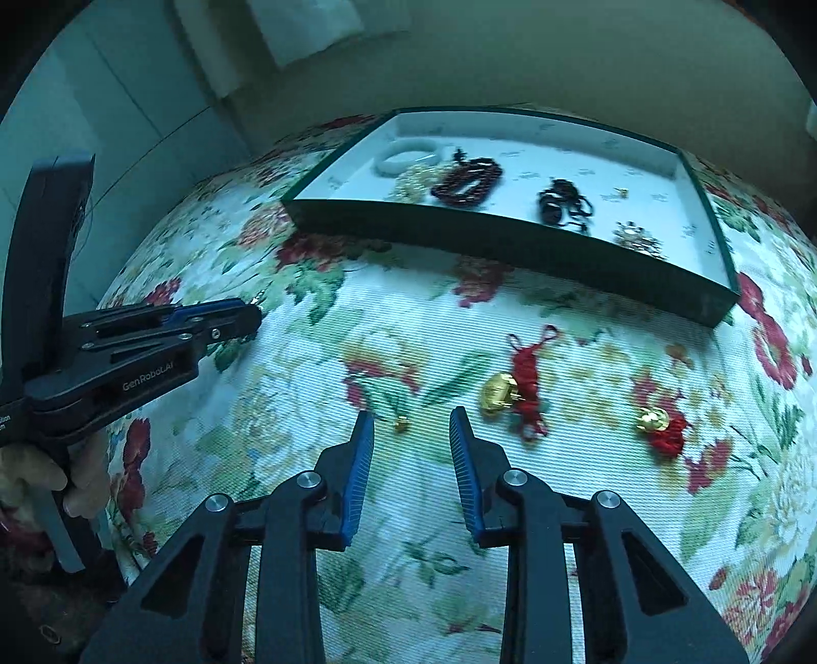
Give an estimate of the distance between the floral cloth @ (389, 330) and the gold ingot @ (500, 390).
0.070 m

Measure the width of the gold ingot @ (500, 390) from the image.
0.019 m

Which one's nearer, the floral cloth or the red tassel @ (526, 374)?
The red tassel

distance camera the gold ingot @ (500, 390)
0.136 m

